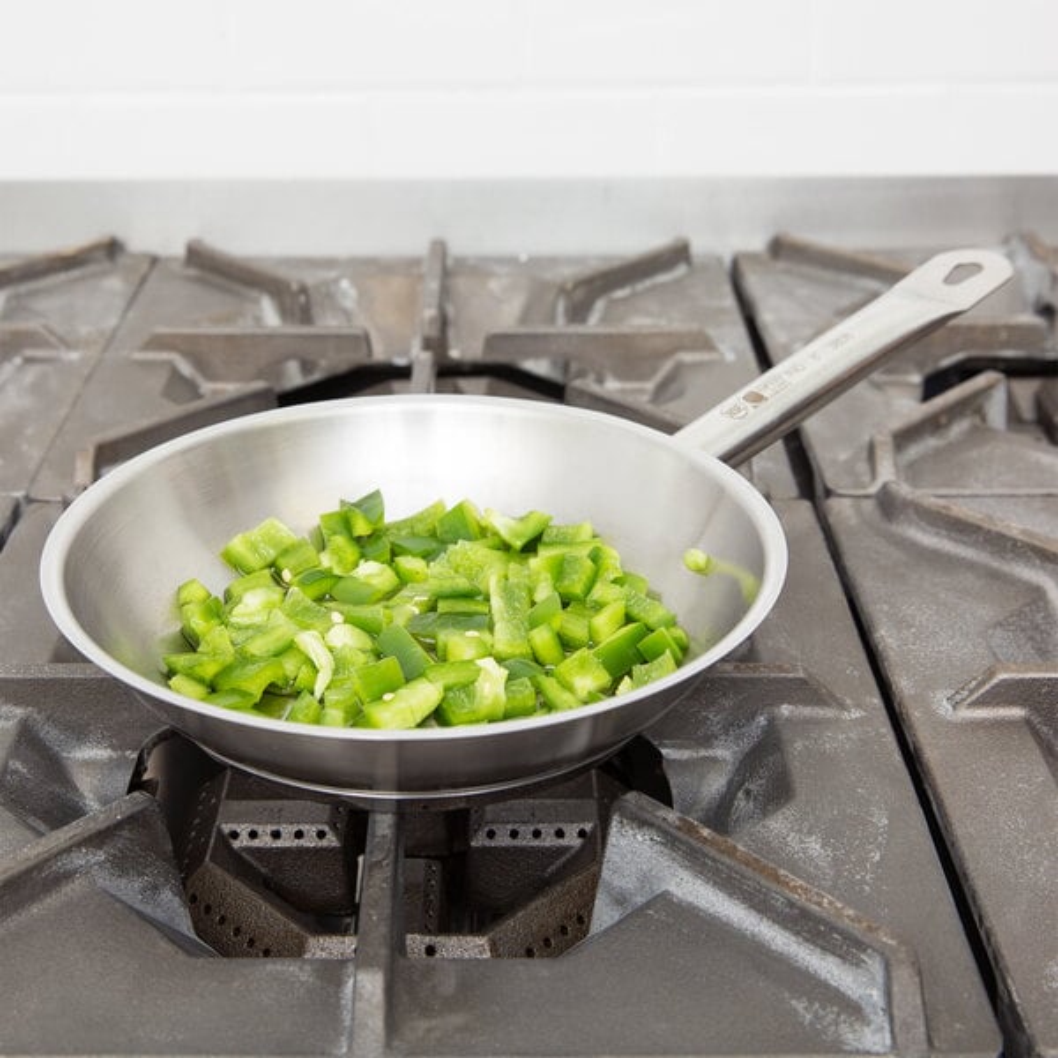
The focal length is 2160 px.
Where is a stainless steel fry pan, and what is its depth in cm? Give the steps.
Location: (492, 469)
Edges: (69, 639), (1007, 272)
Size in pixels = sqrt((1007 - 69)^2 + (639 - 272)^2) = 1007 px
Real size: about 34.2 cm
Distance = focal length * real size / size in pixels = 2160 * 34.2 / 1007 = 73.4 cm
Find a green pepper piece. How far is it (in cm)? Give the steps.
Location: (508, 618)
Edges: (505, 577), (514, 656)
Size in pixels = sqrt((514 - 505)^2 + (656 - 577)^2) = 80 px
Real size: about 2.6 cm
Distance = focal length * real size / size in pixels = 2160 * 2.6 / 80 = 70.2 cm
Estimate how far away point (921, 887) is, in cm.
62.1
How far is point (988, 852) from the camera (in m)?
0.629
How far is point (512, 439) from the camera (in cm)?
76.5
